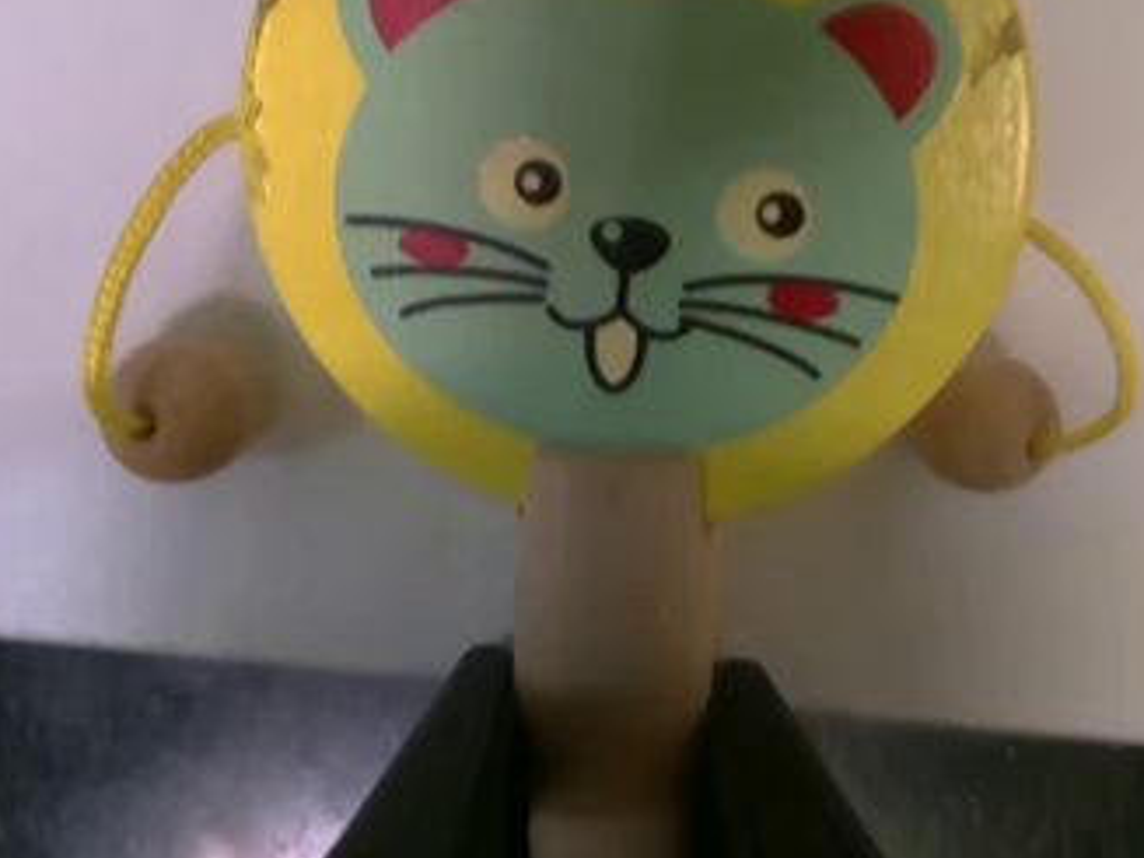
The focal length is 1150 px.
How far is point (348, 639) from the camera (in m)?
0.10
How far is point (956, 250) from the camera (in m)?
0.08
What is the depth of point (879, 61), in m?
0.07
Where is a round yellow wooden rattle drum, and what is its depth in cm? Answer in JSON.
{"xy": [631, 124], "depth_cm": 7.3}
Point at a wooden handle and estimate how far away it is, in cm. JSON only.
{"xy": [613, 642], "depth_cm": 7.9}
